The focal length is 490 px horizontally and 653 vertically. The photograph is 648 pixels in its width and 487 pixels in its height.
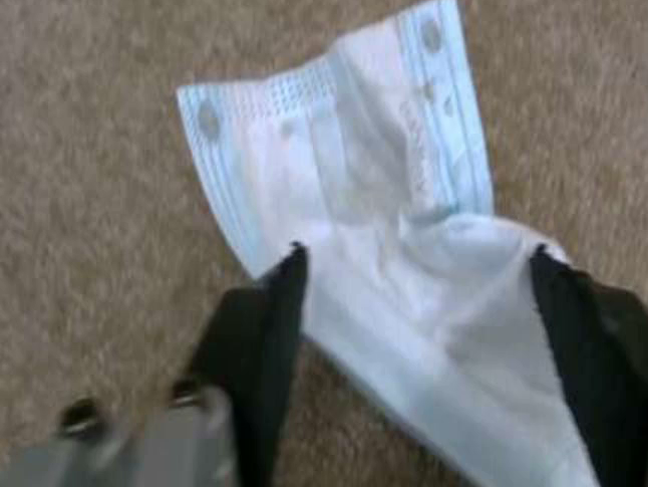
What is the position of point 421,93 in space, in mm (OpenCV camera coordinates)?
(29, -32, 141)

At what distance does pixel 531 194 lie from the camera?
171 mm

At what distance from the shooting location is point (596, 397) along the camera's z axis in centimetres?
8.9

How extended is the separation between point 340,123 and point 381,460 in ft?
0.244

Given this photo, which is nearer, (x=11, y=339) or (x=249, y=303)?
(x=249, y=303)

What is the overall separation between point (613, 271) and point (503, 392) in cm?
6.5

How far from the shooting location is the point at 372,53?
5.59 inches

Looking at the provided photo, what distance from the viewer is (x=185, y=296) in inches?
6.23

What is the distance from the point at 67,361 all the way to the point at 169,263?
3.5 centimetres

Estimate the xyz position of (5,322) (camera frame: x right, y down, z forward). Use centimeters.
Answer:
(-9.2, 1.8, 15.4)

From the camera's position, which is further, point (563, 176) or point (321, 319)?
point (563, 176)

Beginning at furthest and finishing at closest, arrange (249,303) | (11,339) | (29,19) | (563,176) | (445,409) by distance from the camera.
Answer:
1. (29,19)
2. (563,176)
3. (11,339)
4. (445,409)
5. (249,303)

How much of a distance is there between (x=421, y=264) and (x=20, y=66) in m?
0.155

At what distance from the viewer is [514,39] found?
7.92 inches

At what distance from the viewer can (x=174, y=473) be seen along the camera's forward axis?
6.8cm

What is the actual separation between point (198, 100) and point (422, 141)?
0.205 feet

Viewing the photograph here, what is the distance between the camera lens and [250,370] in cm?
8.6

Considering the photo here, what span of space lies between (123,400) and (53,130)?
80 millimetres

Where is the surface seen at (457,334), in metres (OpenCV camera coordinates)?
(0.037, 0.019, 0.130)

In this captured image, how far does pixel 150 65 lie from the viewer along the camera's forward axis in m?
0.194

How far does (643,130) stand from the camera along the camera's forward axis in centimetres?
18.2

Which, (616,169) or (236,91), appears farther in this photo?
(616,169)

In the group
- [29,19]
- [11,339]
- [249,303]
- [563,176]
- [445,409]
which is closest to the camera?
[249,303]
